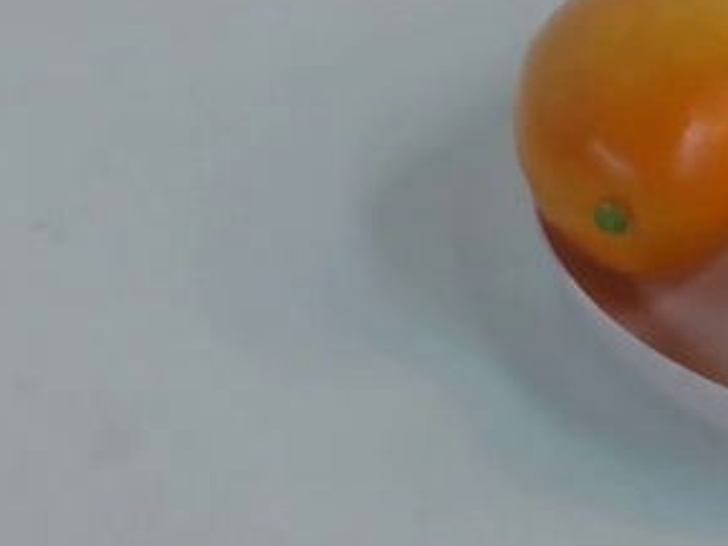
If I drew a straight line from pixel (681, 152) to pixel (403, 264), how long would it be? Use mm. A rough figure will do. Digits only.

85

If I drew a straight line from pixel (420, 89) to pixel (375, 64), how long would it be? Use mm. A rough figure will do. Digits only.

21

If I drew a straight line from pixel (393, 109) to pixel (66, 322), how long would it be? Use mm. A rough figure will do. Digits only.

111

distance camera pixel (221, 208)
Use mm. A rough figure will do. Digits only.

391

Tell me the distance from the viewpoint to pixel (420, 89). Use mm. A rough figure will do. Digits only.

425

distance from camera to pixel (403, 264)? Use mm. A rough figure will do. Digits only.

361

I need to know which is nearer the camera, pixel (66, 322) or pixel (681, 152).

pixel (681, 152)

